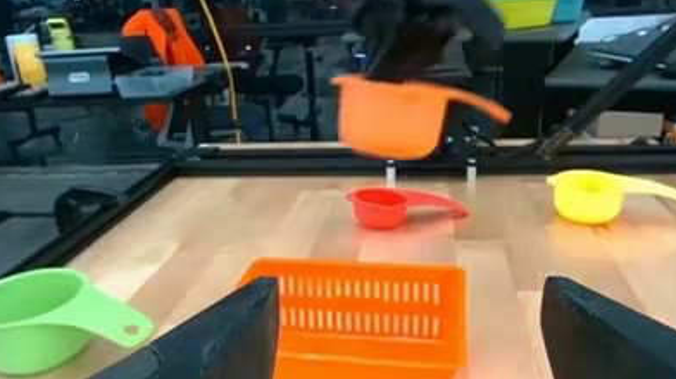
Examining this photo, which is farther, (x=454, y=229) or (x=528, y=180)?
(x=528, y=180)

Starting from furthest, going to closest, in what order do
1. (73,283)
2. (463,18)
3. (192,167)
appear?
1. (192,167)
2. (73,283)
3. (463,18)

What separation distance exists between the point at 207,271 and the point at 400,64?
260 mm

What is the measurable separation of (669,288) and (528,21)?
84.4 centimetres

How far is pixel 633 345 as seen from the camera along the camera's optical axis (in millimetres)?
74

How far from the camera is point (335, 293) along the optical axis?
15.97 inches

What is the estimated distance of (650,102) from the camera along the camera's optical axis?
97.1cm

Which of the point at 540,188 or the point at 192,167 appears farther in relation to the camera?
the point at 192,167

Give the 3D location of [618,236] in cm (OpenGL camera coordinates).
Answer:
(28.0, -4.8, -54.5)

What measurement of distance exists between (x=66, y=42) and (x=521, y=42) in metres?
1.832

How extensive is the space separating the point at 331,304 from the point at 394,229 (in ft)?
0.666

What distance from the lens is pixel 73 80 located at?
2040 mm

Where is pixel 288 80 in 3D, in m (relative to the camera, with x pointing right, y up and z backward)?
(-0.296, 0.666, -3.438)

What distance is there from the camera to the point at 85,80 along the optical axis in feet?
6.659

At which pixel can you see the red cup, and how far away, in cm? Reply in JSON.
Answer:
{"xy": [387, 207], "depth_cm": 58.1}

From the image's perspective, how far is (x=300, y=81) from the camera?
11.292 ft

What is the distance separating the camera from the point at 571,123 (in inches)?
28.22

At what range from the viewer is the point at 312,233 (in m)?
0.599
